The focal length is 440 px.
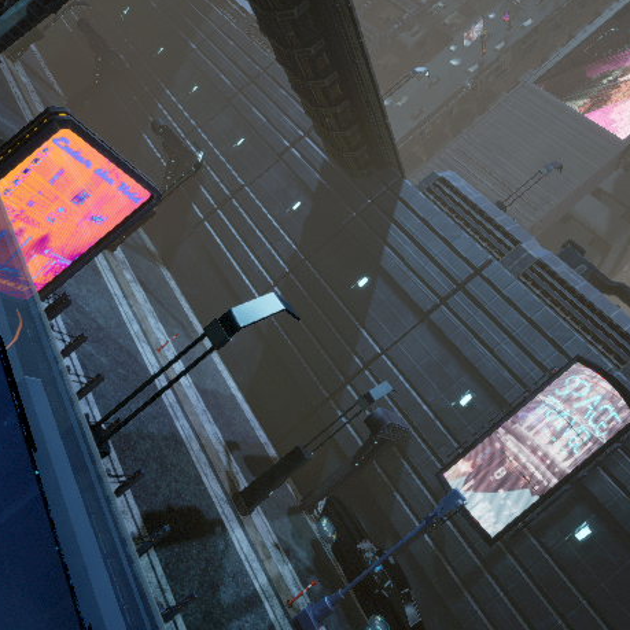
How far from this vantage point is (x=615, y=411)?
46.4 feet

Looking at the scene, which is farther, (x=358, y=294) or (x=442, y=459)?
(x=358, y=294)

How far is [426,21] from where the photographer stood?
128 ft

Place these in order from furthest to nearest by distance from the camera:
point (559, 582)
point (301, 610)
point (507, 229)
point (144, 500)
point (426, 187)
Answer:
point (426, 187), point (507, 229), point (559, 582), point (301, 610), point (144, 500)

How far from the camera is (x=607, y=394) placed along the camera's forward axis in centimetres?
1449

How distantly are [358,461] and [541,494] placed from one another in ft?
20.4

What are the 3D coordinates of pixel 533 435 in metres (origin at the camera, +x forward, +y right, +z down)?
(15.06, 7.80, 4.27)

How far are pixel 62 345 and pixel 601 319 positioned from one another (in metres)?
17.7

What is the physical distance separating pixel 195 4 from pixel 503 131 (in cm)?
2347

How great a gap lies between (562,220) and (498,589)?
2637 centimetres

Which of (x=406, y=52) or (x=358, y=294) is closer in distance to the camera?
(x=358, y=294)

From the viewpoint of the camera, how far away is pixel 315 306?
19.7m

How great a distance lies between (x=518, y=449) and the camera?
15.3m

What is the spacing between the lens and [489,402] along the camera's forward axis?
1594 cm

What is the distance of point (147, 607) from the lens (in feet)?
27.9

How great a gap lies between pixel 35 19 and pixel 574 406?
1905cm

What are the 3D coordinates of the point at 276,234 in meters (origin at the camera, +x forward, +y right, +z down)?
(21.73, -1.77, -4.01)

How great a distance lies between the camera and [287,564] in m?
13.2

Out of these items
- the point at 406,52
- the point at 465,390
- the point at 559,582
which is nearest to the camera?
the point at 559,582

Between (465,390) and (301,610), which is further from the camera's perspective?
(465,390)

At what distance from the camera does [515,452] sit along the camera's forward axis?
15.3 meters

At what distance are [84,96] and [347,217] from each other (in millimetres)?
22216

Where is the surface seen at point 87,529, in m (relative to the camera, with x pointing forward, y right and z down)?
(2.65, -1.26, 1.20)
